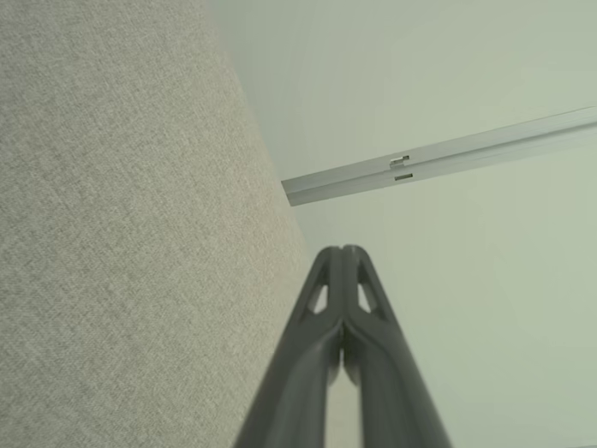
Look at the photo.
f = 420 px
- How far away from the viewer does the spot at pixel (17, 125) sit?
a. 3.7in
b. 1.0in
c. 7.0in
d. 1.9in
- c.
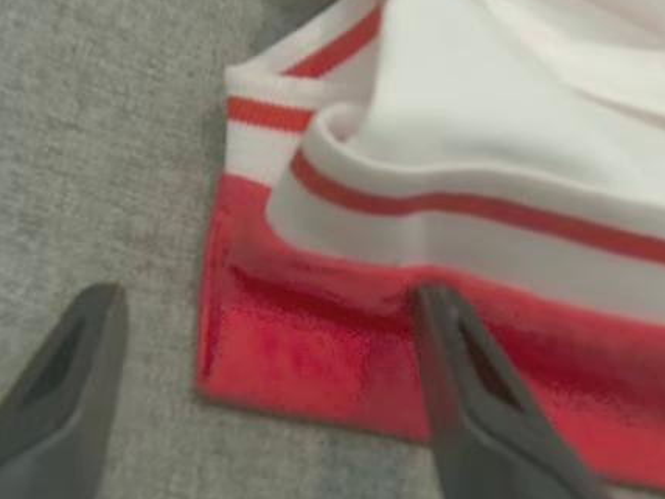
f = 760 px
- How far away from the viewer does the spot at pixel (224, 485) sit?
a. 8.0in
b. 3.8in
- b.
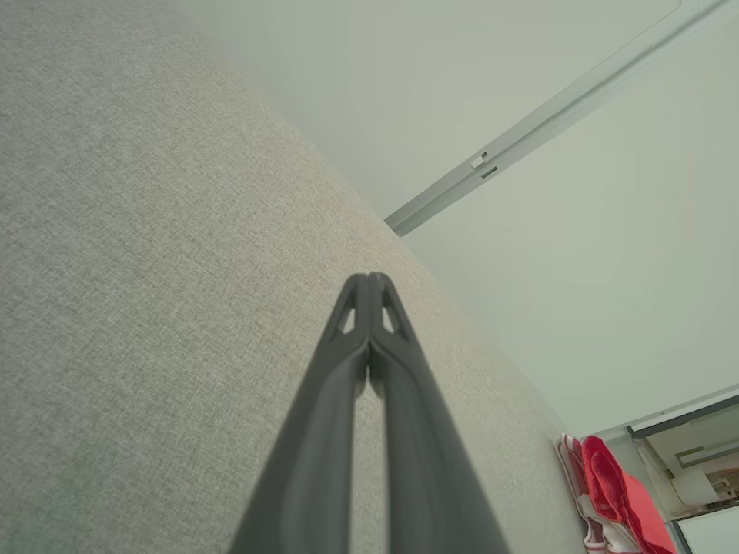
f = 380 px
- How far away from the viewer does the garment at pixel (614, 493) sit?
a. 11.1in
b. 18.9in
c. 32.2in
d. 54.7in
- b.
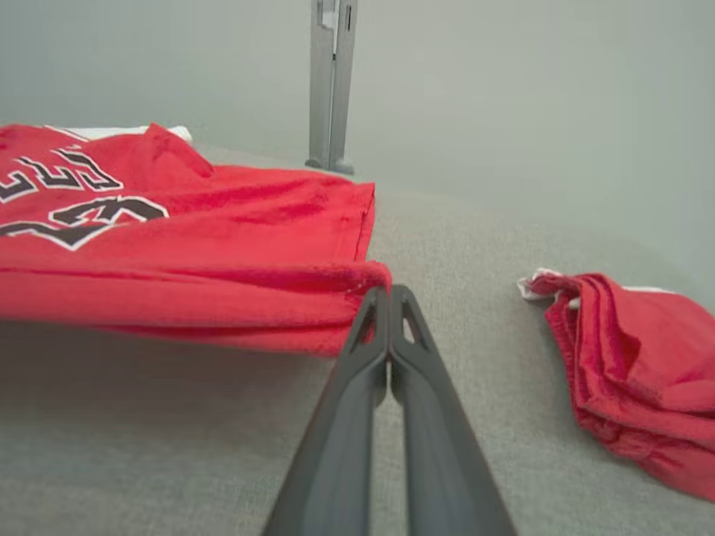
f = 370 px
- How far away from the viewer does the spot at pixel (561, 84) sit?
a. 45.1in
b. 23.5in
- b.
